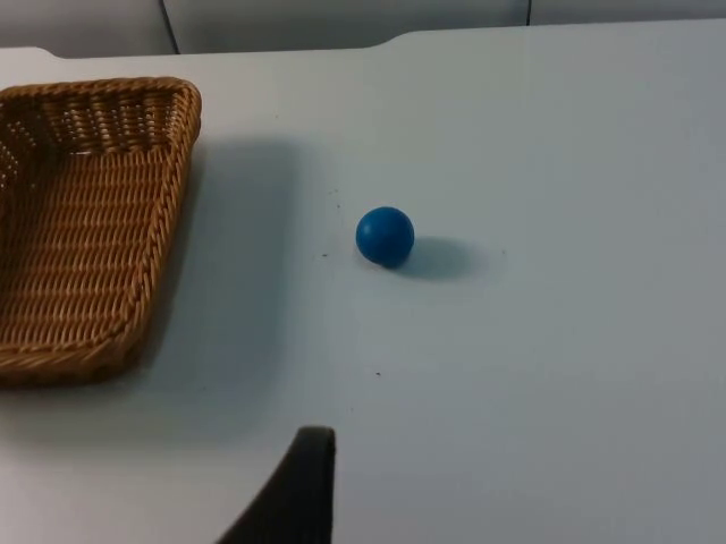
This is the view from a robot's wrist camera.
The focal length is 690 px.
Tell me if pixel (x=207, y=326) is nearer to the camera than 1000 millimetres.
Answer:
yes
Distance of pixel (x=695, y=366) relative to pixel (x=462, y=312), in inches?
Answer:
6.1 inches
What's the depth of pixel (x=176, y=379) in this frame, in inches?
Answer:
19.1 inches
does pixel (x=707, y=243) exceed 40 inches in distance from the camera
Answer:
no
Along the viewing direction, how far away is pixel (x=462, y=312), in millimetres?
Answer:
501 millimetres
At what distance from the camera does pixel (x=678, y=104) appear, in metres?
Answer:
0.637 metres
